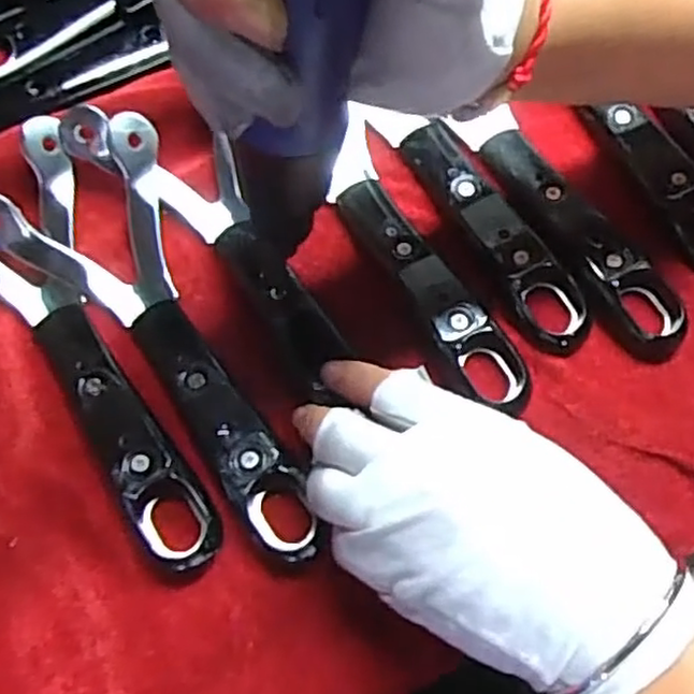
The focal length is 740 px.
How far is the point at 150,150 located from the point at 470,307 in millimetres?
157

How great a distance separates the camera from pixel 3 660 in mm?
273

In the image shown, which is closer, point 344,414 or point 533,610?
point 533,610

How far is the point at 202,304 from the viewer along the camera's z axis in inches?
12.86

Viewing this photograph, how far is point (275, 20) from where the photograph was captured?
0.177 metres

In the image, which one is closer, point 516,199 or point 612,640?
point 612,640

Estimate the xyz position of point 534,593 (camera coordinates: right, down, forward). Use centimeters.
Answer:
(5.6, 7.4, 22.1)

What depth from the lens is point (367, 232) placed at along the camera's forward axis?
1.112 feet

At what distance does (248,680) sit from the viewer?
0.904 feet

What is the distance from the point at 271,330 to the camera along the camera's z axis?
0.314m

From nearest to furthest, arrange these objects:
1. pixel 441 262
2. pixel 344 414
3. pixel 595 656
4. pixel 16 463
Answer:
pixel 595 656 < pixel 344 414 < pixel 16 463 < pixel 441 262

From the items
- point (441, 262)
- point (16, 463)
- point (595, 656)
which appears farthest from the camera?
point (441, 262)

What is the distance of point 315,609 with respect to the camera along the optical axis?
0.284m

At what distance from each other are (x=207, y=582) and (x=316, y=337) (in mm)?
107

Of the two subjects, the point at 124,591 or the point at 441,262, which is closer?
the point at 124,591

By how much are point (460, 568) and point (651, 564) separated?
0.064 metres

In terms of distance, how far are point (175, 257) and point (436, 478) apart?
17.0 cm

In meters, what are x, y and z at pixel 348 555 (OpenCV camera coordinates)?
(0.001, 0.069, 0.243)

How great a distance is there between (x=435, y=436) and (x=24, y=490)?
0.552 feet

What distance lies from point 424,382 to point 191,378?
0.101 metres

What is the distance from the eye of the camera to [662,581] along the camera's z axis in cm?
23.1

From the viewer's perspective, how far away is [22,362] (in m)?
0.314

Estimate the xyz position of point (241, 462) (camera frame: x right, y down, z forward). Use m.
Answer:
(-0.041, 0.045, 0.287)
